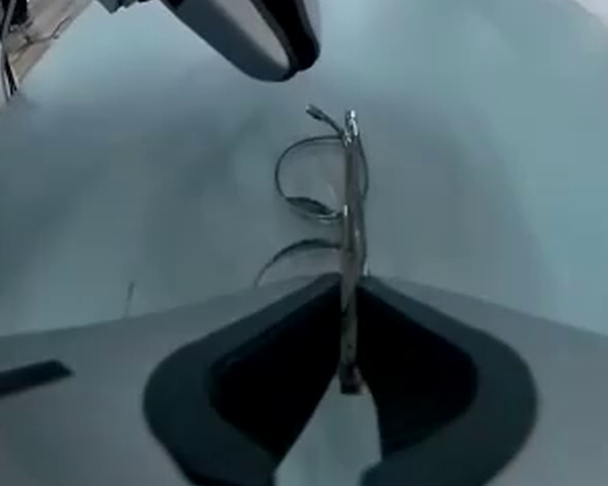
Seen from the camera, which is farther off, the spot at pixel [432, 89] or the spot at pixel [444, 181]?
the spot at pixel [432, 89]
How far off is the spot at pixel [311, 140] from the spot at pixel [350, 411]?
14.9 centimetres
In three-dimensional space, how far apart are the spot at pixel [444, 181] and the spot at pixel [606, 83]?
29.3 centimetres
